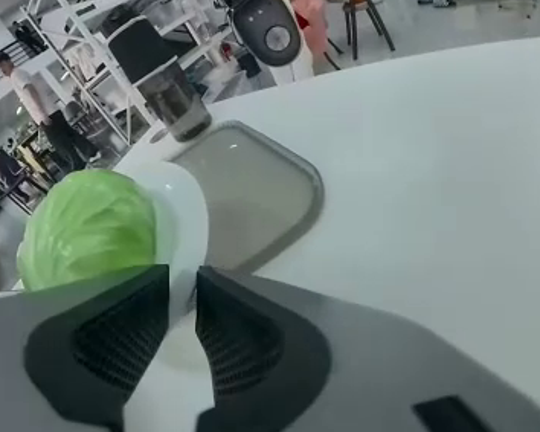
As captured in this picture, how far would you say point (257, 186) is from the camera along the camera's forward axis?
9.61 inches

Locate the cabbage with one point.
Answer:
(87, 229)

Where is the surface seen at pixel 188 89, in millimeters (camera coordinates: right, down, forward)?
(-124, -205, 320)

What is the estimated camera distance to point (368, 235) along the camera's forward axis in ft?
0.61

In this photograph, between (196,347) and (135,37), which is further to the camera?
(135,37)

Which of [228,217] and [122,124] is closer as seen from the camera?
[228,217]

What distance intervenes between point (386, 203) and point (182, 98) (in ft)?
1.04

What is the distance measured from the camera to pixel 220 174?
0.914ft

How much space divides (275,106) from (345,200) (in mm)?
216

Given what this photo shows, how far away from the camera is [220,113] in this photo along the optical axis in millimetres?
399

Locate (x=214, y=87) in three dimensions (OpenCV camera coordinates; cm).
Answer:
(-52.1, -132.6, 211.7)

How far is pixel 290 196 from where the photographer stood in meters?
0.22

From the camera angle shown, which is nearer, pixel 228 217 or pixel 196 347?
pixel 196 347

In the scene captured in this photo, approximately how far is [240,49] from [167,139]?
2.97 metres

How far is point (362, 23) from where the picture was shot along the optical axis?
2.20 meters

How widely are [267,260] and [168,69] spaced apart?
1.008 ft

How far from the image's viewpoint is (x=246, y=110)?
373mm

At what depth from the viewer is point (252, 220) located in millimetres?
220
